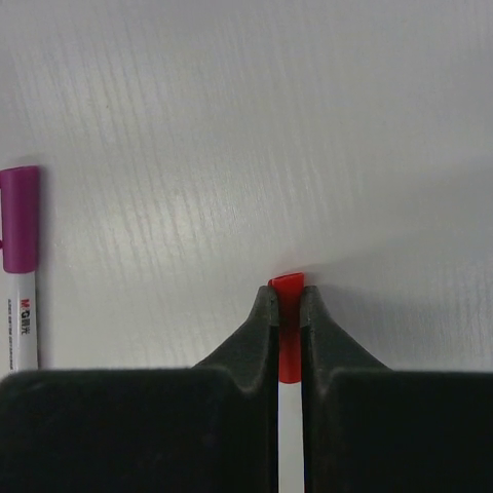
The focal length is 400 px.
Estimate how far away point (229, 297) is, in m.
0.16
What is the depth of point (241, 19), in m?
0.14
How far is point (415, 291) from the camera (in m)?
0.15
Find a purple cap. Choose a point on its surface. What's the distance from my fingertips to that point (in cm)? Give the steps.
Where the fingertips would meet: pixel (291, 294), depth ~ 15.0 cm
Purple cap: pixel (16, 184), depth ~ 15.0 cm
Ahead = object depth - fingertip depth = 15.0 - 15.0 = 0.0 cm
Right of the fingertips ~ -10.3 cm
Down from the fingertips ~ -4.1 cm
Total distance = sqrt(ahead**2 + right**2 + down**2) = sqrt(0.0**2 + (-10.3)**2 + (-4.1)**2) = 11.1 cm
